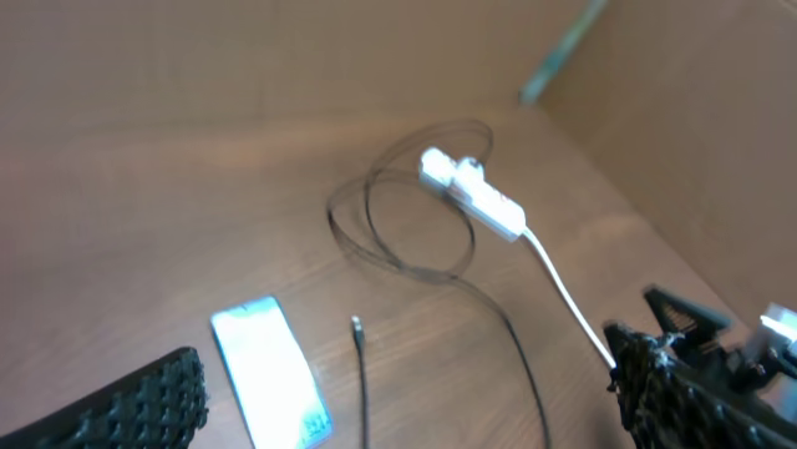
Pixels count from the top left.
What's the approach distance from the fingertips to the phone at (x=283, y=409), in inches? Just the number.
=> 8.5
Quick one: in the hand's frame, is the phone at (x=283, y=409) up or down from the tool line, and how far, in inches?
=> 10.9 down
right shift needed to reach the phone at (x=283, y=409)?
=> no
